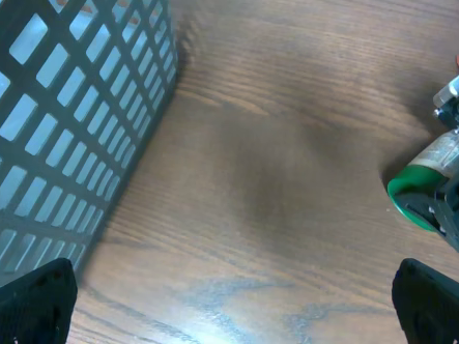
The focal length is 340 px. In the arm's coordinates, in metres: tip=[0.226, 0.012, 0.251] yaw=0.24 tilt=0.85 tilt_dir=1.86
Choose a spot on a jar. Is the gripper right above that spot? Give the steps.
Jar: at (441, 163)
Where the gripper would land: (244, 290)
Offset right in the picture: about 0.165 m
Offset up in the picture: about 0.097 m
Picture right, in the arm's axes = (cos(yaw), sin(yaw)) = (cos(0.24), sin(0.24)) = (0.971, 0.238)
Picture up, in the arm's axes = (-sin(yaw), cos(yaw)) = (-0.238, 0.971)
Move = offset right * picture right + offset up * picture up = 0.165 * (0.971, 0.238) + 0.097 * (-0.238, 0.971) = (0.137, 0.133) m
Target = tip + move = (0.226, 0.012) + (0.137, 0.133) = (0.363, 0.145) m
Length of the move = sqrt(0.137^2 + 0.133^2) = 0.191 m
Lined up (within 0.02 m)? 0.191 >= 0.02, so no
